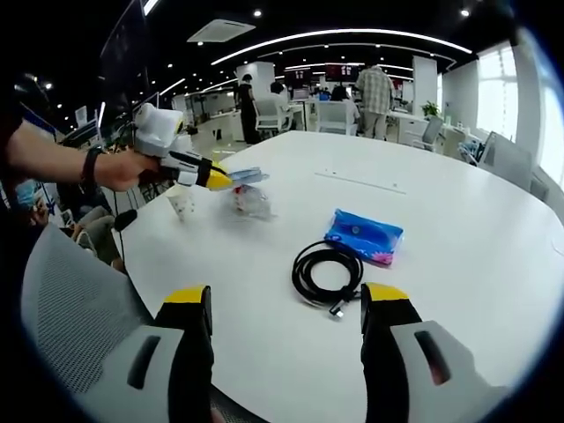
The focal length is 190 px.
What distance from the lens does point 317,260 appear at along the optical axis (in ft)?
0.945

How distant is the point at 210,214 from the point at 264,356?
0.348 meters

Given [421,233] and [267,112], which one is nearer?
[421,233]

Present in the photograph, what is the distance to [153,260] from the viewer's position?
0.309m

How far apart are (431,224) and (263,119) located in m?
3.017

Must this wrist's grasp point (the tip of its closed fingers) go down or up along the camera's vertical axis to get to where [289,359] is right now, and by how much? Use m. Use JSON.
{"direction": "down", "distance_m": 0.120}

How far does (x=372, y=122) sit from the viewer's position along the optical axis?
7.134ft

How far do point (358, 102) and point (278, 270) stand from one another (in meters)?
2.634

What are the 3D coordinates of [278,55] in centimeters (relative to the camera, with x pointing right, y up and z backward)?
(-19.3, 494.9, -450.6)

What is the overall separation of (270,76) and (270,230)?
6.305 metres

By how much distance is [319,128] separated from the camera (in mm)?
2437

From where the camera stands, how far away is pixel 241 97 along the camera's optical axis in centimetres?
307.7

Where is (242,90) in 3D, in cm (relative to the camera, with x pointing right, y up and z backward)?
(-80.3, 225.3, -297.9)

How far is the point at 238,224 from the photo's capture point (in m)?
0.392

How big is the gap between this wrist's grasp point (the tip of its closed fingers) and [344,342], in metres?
0.131

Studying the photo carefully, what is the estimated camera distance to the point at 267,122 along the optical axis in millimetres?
2845

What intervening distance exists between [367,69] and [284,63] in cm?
426.7

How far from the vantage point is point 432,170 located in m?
0.562

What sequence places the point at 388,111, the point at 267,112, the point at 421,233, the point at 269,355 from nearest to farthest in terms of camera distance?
the point at 269,355, the point at 421,233, the point at 388,111, the point at 267,112

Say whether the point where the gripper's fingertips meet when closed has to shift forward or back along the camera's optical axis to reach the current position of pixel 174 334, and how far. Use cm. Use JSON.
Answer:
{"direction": "back", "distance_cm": 7.3}

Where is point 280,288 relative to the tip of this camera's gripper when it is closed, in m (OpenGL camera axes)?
(-0.017, -0.061, -0.126)

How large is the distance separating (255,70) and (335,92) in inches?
158.27

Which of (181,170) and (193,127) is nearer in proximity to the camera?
(181,170)

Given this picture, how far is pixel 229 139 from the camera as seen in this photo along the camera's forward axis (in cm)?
446.5

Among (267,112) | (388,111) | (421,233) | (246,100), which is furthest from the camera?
(246,100)

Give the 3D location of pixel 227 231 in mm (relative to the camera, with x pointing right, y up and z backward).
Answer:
(-119, -48, -376)

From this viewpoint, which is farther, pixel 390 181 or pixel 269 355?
pixel 390 181
